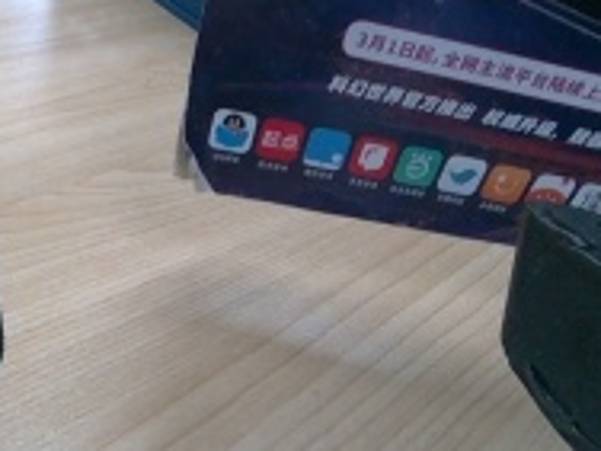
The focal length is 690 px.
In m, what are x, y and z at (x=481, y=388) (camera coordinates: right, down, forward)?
(0.064, 0.059, 0.258)

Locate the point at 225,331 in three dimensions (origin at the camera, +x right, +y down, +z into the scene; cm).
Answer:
(-2.7, 3.7, 24.1)

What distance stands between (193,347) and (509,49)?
0.133 m

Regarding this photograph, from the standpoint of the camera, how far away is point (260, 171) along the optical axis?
218mm

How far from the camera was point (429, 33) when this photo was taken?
199 mm

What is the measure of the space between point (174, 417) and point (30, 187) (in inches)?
4.56

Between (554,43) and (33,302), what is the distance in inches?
6.96

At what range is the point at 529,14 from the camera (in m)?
0.198

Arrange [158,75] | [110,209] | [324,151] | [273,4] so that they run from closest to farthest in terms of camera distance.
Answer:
[273,4], [324,151], [110,209], [158,75]

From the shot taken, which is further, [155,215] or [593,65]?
[155,215]

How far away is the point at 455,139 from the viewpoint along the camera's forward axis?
21.6 cm

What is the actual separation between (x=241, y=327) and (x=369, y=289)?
62 millimetres

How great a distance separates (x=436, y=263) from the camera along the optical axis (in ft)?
1.006

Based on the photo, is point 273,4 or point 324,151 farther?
point 324,151

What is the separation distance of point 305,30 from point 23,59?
0.645ft

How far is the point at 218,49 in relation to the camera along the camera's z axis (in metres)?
0.198

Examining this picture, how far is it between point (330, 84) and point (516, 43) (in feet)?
0.169

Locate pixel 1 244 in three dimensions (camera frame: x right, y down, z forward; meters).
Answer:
(-0.108, 0.007, 0.237)

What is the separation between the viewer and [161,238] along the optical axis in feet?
0.870

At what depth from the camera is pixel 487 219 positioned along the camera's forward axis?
9.09 inches

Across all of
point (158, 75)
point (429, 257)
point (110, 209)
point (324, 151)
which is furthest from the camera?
point (158, 75)

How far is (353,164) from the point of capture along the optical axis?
0.717 ft

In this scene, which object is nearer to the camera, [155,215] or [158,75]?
[155,215]
